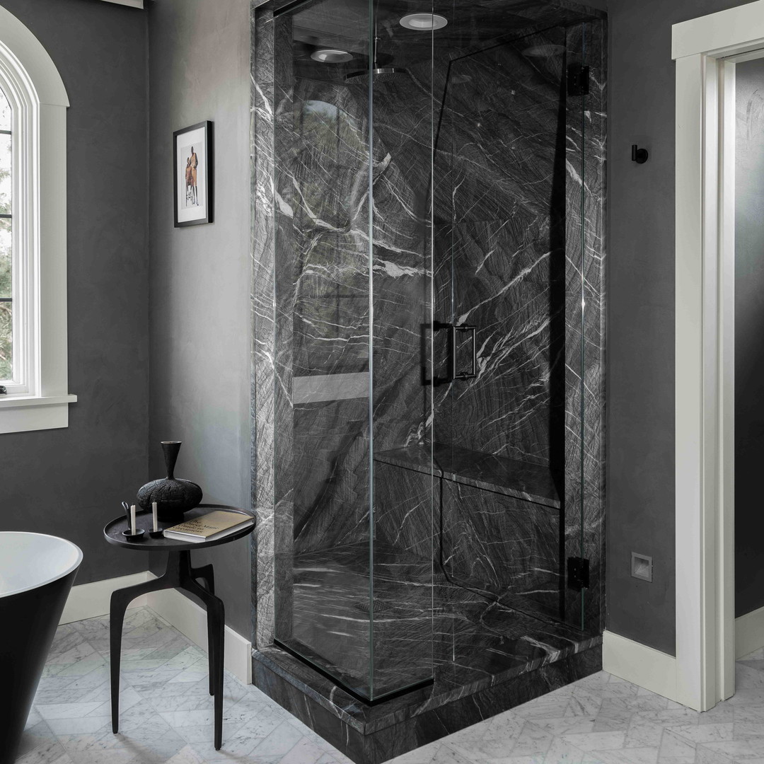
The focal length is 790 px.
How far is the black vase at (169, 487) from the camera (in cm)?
247.1
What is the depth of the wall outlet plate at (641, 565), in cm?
274.0
